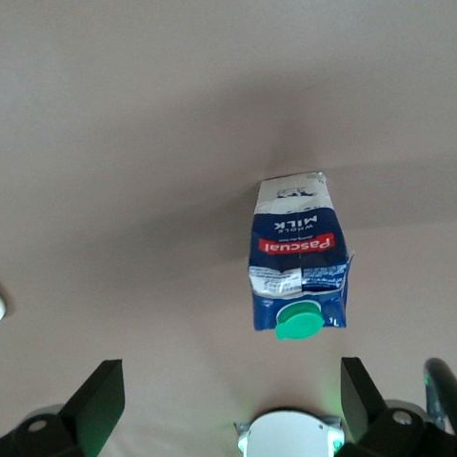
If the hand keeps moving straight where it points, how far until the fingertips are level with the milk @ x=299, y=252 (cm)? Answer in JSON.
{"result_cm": 10.9}
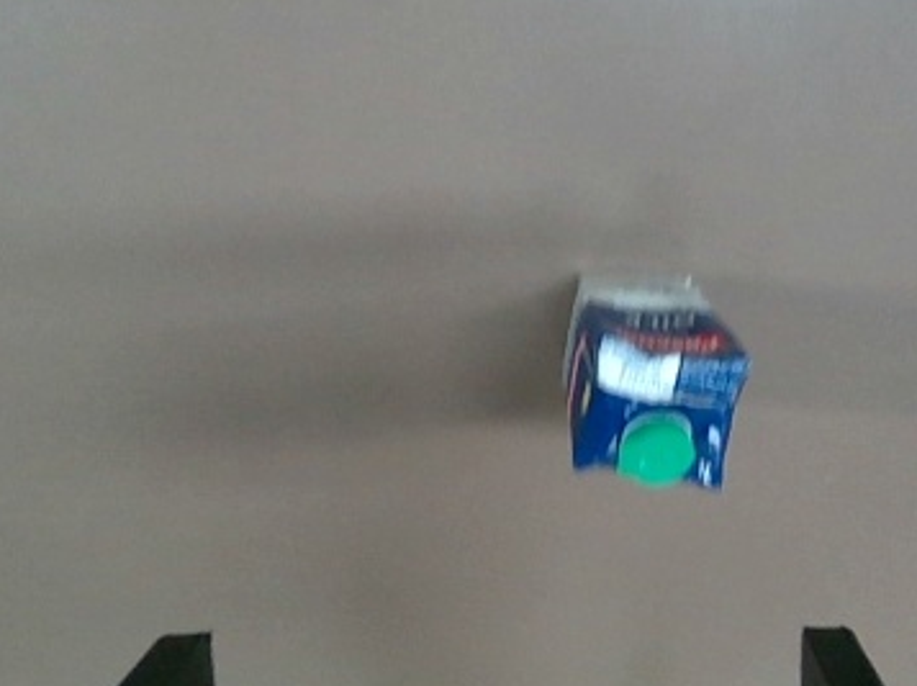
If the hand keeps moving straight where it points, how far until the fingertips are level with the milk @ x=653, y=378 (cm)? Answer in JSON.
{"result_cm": 27.4}
